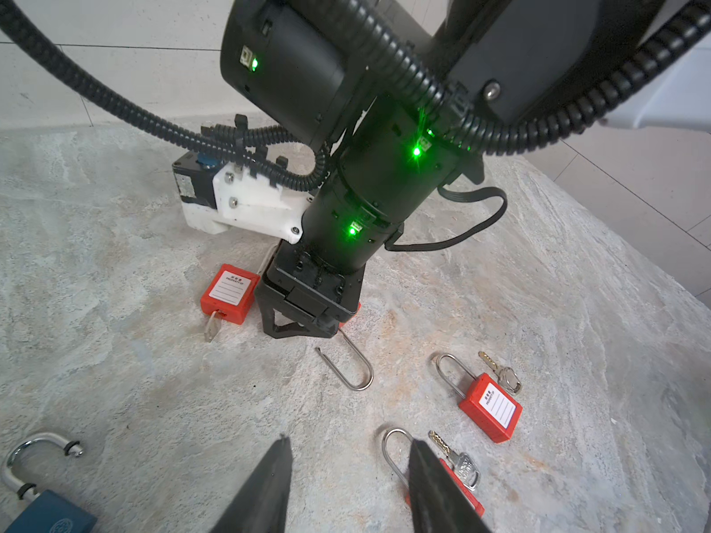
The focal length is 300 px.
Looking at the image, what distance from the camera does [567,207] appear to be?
60.5 centimetres

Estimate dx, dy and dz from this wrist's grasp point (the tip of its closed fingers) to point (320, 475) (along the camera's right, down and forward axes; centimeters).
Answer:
(-2.4, 9.6, 13.2)

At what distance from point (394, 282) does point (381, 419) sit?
15.1cm

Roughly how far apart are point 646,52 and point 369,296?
26.8cm

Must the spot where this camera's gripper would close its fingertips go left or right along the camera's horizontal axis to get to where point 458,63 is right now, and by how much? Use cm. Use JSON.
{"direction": "right", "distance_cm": 4.1}

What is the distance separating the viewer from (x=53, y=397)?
20.7 centimetres

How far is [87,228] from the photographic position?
29.6 centimetres

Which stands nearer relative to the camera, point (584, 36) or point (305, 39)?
point (584, 36)

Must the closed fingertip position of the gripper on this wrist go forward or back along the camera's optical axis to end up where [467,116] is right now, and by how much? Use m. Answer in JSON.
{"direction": "forward", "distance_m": 0.033}

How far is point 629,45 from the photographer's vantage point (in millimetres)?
107

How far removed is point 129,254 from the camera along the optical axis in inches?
11.46

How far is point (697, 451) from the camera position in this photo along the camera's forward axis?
33.8 centimetres

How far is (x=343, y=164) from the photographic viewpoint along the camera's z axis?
17.7 cm

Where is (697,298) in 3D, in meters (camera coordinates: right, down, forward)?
(0.651, 0.057, 0.580)

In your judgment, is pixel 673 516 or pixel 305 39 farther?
pixel 673 516

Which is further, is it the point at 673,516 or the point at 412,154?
the point at 673,516

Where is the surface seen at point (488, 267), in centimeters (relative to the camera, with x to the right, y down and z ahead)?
(18.9, 0.3, 43.0)

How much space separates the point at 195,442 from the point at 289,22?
0.826 ft

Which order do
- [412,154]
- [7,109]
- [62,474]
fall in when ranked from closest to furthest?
[412,154], [62,474], [7,109]

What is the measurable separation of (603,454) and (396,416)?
0.746 feet

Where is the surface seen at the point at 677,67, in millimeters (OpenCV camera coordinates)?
(110, -63, 109)

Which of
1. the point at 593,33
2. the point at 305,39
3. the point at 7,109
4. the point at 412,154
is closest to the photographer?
the point at 593,33

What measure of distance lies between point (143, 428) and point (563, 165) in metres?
0.858

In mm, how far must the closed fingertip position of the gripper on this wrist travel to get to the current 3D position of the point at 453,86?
132

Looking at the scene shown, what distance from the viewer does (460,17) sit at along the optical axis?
0.422 ft

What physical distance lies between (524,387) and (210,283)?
0.349 metres

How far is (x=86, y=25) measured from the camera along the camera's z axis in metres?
0.353
